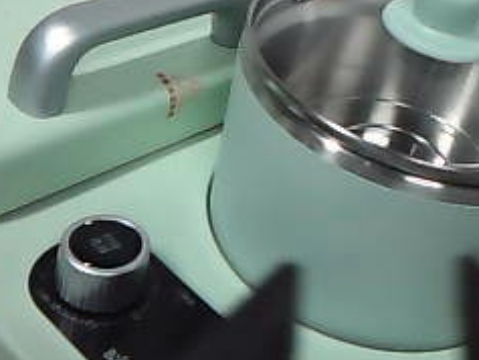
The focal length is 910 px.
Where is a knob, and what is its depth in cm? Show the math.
Location: (102, 267)
Endpoints: (103, 217), (103, 312)
Apparent size = 312 - 217 = 95 px
Actual size ≈ 3.6 cm
Distance = focal length · actual size / apparent size = 910 · 3.6 / 95 = 34.5 cm
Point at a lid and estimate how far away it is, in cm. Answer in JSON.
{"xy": [421, 79], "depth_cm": 38.7}
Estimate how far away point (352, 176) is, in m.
0.325
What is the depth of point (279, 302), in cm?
11.1
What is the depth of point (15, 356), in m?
0.321
